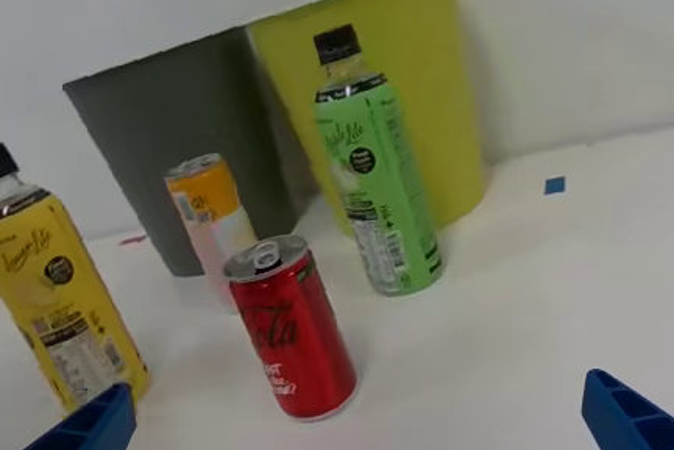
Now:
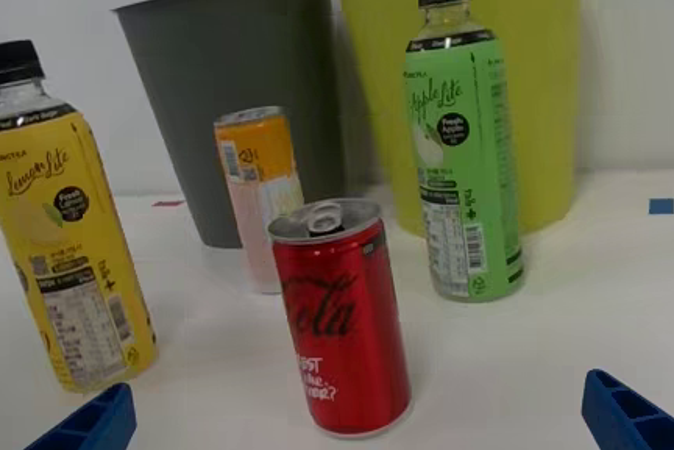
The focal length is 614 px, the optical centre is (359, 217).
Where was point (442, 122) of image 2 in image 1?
[352, 156]
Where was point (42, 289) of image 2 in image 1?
[46, 344]
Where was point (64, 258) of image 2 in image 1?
[60, 316]
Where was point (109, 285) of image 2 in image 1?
[101, 330]
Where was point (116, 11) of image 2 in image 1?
[64, 87]
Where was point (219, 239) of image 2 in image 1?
[184, 269]
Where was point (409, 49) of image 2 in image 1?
[317, 99]
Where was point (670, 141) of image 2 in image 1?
[561, 124]
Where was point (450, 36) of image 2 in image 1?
[349, 85]
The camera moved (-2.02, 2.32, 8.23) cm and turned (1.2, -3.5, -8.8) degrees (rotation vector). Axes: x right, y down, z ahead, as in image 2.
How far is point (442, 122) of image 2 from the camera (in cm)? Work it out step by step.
Same point in image 1: (352, 156)
Lens distortion: small
Without the rotation = (352, 156) rotated by (-1.2, 3.5, 8.8) degrees = (398, 171)
Shift in y = 171 − 122 = 49 px
Pixels from centre = 171 − 217 = -46 px
Depth = (focal length × move down − pixels from centre × move ahead) ÷ shift = (614 × 2.32 − (-46) × 8.23) ÷ 49 = (1424.48 − (-378.58)) ÷ 49 = 1803.06 ÷ 49 = 36.8 cm
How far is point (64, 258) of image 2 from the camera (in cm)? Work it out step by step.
Same point in image 1: (60, 316)
Lens distortion: small
Without the rotation = (60, 316) rotated by (-1.2, 3.5, 8.8) degrees = (92, 283)
Shift in x = 92 − 64 = 28 px
Pixels from centre = 92 − 359 = -267 px
Depth = (focal length × move right − pixels from centre × move ahead) ÷ shift = (614 × (-2.02) − (-267) × 8.23) ÷ 28 = (-1240.28 − (-2197.41)) ÷ 28 = 957.13 ÷ 28 = 34.2 cm
